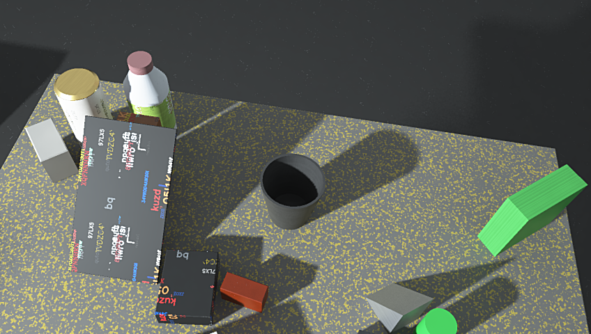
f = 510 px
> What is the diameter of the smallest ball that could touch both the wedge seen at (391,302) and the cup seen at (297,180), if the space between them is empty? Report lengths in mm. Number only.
122
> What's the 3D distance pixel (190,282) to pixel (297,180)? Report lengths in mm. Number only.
192
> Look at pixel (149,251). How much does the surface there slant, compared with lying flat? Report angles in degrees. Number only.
39
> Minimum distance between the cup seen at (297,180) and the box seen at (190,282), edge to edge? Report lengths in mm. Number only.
82
